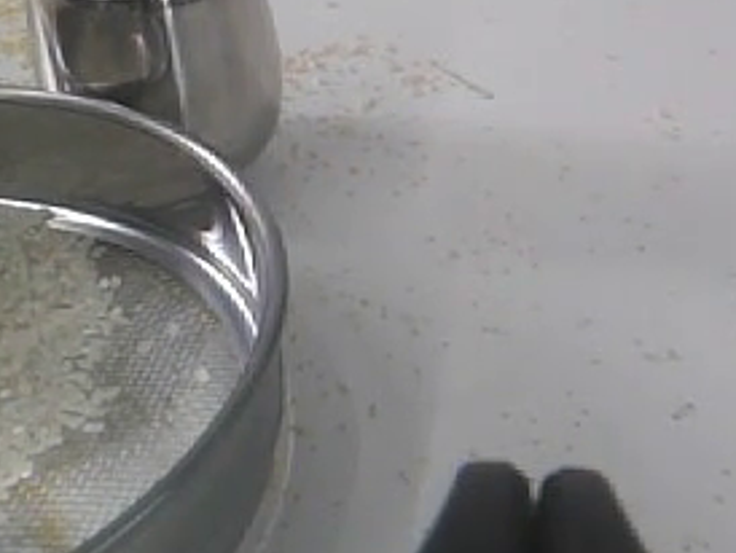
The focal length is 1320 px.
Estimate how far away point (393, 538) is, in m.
0.330
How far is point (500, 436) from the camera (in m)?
0.108
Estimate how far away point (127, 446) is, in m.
0.352
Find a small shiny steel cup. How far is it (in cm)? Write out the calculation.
Position in the image: (151, 22)
Edges: (35, 58), (272, 24)
Span in pixels = √((272 − 35)² + (58 − 24)²) = 239 px
Physical span ≈ 7.5 cm
Depth = focal length × physical span / span in pixels = 1320 × 7.5 / 239 = 41.4 cm
